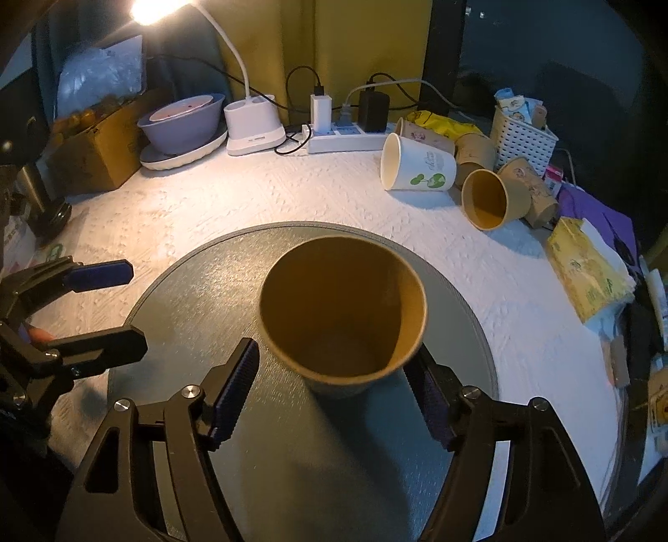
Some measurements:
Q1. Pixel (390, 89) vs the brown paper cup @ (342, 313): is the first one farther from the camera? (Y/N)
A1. Y.

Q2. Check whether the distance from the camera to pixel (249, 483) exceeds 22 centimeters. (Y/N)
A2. N.

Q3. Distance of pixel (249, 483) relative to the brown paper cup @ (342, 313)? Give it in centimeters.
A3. 12.6 centimeters.

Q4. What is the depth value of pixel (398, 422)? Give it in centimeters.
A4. 14.2 centimeters.

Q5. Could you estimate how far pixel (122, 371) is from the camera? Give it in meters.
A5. 0.153 meters.

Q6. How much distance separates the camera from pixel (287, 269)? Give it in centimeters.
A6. 12.2 centimeters.

